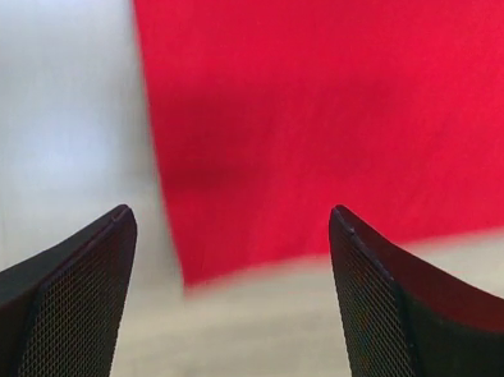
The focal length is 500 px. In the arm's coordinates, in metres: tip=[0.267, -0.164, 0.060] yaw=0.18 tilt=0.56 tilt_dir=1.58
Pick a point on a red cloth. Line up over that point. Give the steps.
Red cloth: pixel (402, 32)
Spot straight below the gripper: (220, 162)
Offset right in the picture ≈ 0.069 m
Offset up in the picture ≈ 0.048 m
Picture right, in the arm's axes = (cos(yaw), sin(yaw)) = (cos(0.18), sin(0.18)) = (0.984, 0.179)
Picture up, in the arm's axes = (-sin(yaw), cos(yaw)) = (-0.179, 0.984)
Move = offset right × picture right + offset up × picture up = 0.069 × (0.984, 0.179) + 0.048 × (-0.179, 0.984) = (0.059, 0.060) m
Goal = tip + move = (0.267, -0.164) + (0.059, 0.060) = (0.326, -0.104) m
Distance to move = √(0.059² + 0.060²) = 0.084 m
Lined up before moving (within 0.02 m)? 0.084 ≥ 0.02, so no
